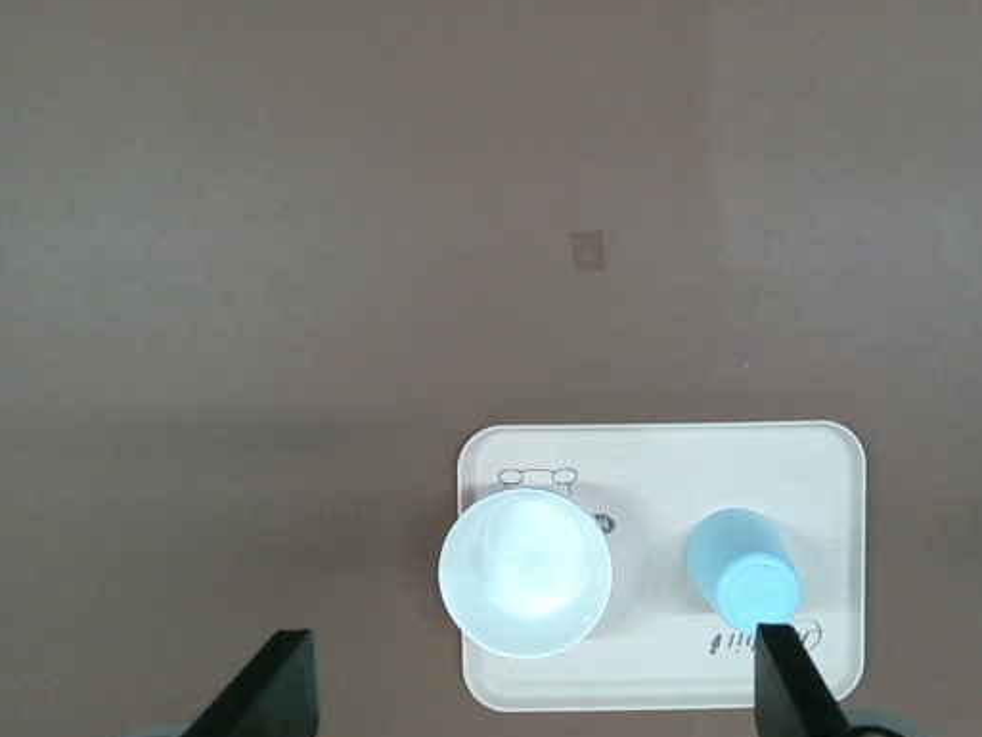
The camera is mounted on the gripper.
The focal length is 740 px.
Which side should I shove the blue cup from, left or right, so it slides out of the frame across the more distant side edge?
right
Which sideways direction, left or right, would not bring the gripper nearer to the blue cup as the camera sees it?
left
